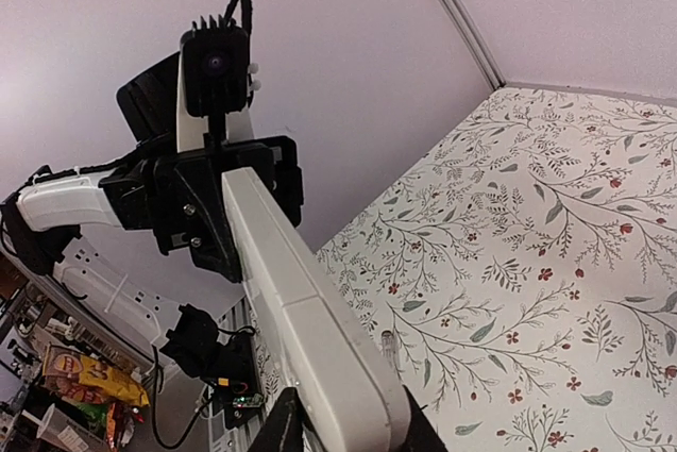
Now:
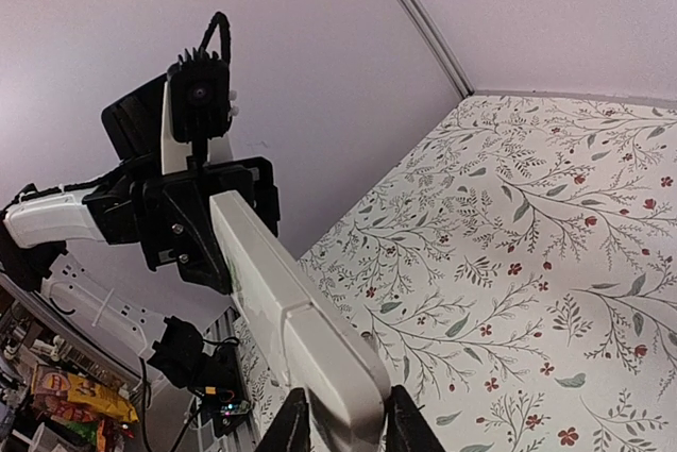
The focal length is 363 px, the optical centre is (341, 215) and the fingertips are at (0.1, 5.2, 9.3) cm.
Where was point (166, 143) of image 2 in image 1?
[181, 118]
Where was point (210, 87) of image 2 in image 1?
[227, 56]
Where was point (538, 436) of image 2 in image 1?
out of view
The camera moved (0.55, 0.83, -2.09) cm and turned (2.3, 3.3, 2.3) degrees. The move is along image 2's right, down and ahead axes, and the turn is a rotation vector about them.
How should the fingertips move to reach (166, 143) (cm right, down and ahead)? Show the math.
Match in image 1: (181, 118)
Lens distortion: too large to triangulate
Estimated depth ≈ 21.8 cm
Right of the camera ≈ -11.6 cm
Down from the camera ≈ -4.8 cm
Offset = (right, down, depth) - fingertips = (-11.6, -4.8, 21.8) - (0.1, 5.2, 9.3) = (-11.7, -10.0, 12.5) cm
Between the fingers? no
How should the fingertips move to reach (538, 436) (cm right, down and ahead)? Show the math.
Match in image 1: out of view, so can't triangulate
Estimated depth ≈ 23.0 cm
Right of the camera ≈ 16.2 cm
Down from the camera ≈ 18.2 cm
Offset = (right, down, depth) - fingertips = (16.2, 18.2, 23.0) - (0.1, 5.2, 9.3) = (16.1, 13.0, 13.7) cm
Between the fingers? no
